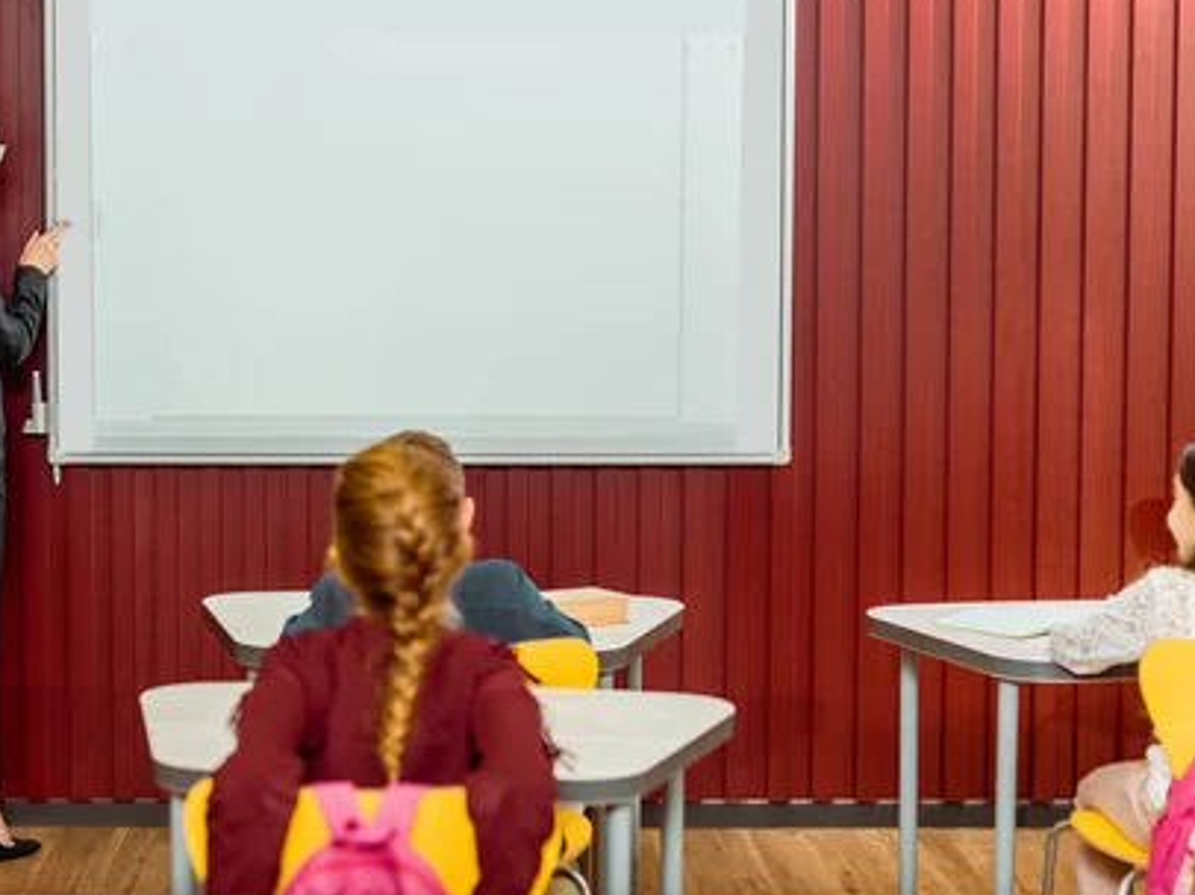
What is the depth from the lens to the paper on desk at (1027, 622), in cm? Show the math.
Edge pixels: (940, 618), (1084, 615)
Real size across the line of sight ≈ 27.9 cm
Apparent size = √((1084 − 940)² + (618 − 615)²) = 144 px
Focal length ≈ 1680 px
Distance = focal length × real size / apparent size = 1680 × 27.9 / 144 = 325.5 cm
